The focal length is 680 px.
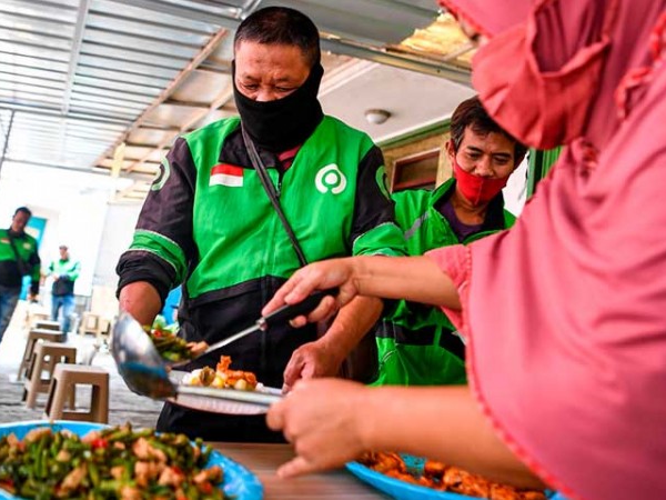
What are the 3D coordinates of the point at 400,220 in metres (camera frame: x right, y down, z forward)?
(0.28, -0.12, 2.81)

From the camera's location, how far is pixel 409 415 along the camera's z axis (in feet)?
2.87

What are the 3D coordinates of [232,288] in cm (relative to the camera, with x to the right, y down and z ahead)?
(-29, 11, 193)

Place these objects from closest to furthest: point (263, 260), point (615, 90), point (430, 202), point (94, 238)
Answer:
point (615, 90) < point (263, 260) < point (430, 202) < point (94, 238)

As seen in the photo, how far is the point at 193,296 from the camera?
6.53 feet

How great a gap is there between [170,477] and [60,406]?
3520 mm

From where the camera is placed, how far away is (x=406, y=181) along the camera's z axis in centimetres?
885

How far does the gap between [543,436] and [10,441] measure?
3.12 feet

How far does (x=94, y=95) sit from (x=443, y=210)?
172 inches

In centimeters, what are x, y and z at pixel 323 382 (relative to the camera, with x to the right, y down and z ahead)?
(-1, 19, 97)

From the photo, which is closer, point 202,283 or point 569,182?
point 569,182

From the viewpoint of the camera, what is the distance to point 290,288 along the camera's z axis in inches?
58.8

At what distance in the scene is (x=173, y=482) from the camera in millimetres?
1175

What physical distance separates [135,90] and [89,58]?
2.52 ft

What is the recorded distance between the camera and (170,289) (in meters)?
1.89

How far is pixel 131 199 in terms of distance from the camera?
1824cm

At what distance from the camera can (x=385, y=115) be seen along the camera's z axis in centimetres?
781

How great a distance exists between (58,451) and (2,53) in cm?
479

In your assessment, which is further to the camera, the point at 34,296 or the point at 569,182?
the point at 34,296

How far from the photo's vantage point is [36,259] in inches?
355

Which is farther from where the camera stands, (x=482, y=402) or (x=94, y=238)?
(x=94, y=238)

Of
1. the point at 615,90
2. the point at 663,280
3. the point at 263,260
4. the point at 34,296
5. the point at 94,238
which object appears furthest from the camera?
the point at 94,238

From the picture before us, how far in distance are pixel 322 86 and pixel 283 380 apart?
567 cm
